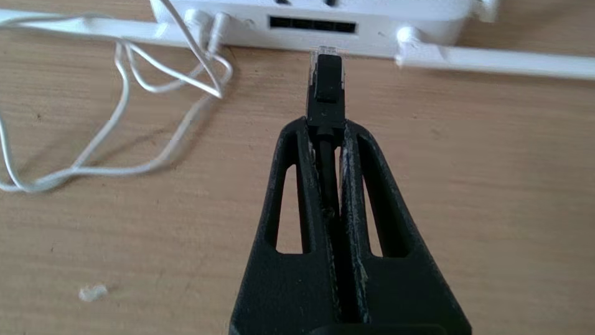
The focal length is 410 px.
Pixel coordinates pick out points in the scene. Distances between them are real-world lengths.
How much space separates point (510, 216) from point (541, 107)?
0.08m

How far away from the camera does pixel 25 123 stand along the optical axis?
223mm

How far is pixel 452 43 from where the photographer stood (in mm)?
252

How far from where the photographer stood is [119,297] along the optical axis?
174mm

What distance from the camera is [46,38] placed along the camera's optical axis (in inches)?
10.08

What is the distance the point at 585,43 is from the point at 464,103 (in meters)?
0.11

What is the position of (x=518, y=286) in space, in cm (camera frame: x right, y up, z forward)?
(9.6, -5.2, 18.2)

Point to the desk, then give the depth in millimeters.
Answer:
[513,202], 204 millimeters

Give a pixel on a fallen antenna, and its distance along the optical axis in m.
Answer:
(544, 66), 0.229 m

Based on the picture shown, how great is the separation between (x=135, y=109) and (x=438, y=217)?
17.5cm

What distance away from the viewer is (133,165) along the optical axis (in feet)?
0.70

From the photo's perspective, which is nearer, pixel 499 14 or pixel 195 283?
pixel 195 283

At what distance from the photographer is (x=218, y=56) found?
25.2cm

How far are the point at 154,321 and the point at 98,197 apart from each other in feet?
0.23

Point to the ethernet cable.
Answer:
[325,84]

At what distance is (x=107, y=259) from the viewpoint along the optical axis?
184 mm

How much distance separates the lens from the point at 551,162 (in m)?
0.22

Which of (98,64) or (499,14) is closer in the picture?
(98,64)

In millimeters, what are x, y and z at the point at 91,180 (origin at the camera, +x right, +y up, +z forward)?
(-106, -6, 206)

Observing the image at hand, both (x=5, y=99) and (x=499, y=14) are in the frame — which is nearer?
(x=5, y=99)
